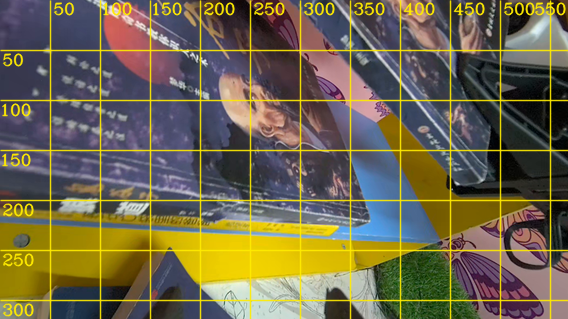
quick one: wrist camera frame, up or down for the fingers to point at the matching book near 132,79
up

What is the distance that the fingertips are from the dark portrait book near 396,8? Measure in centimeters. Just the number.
14.0

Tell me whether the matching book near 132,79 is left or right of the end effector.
left

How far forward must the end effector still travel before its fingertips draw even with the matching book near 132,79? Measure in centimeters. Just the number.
4.3

